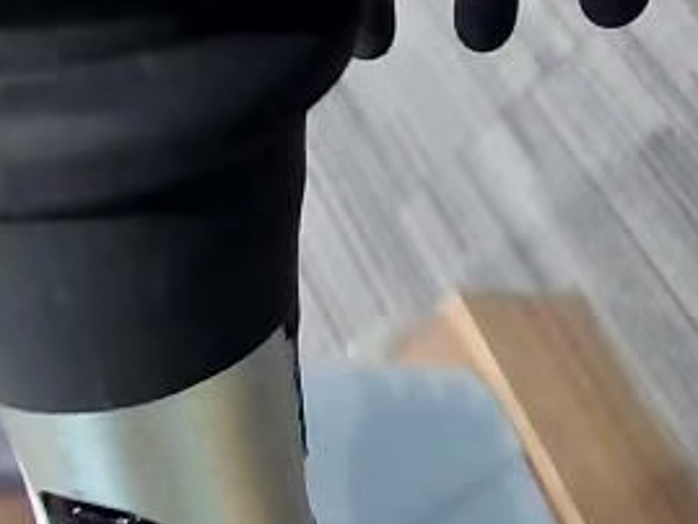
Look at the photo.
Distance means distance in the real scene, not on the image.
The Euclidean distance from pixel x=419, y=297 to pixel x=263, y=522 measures 67 cm.
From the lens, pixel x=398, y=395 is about 49 cm away.
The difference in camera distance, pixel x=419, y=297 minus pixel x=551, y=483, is 20 cm.
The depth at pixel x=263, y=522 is 8 cm.
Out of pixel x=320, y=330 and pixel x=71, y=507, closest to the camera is pixel x=71, y=507.
